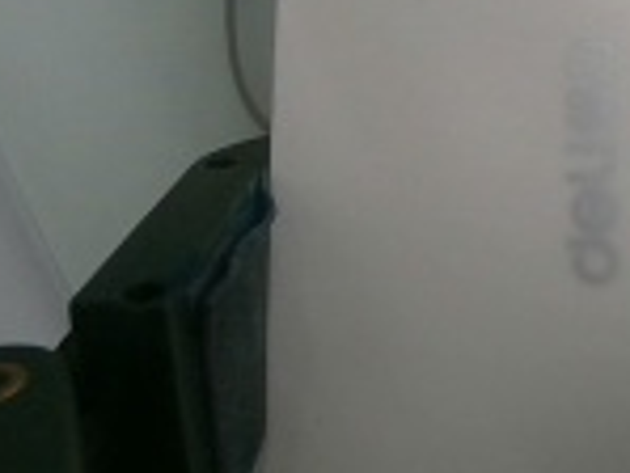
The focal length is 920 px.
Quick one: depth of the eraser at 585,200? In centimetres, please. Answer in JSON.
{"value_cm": 8}
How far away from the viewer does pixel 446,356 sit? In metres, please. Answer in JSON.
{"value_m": 0.09}
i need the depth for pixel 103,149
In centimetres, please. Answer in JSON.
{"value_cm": 16}
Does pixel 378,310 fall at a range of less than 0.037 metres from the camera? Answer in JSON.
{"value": false}
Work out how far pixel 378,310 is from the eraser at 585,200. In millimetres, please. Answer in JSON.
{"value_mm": 22}
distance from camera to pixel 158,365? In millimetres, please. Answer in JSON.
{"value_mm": 73}
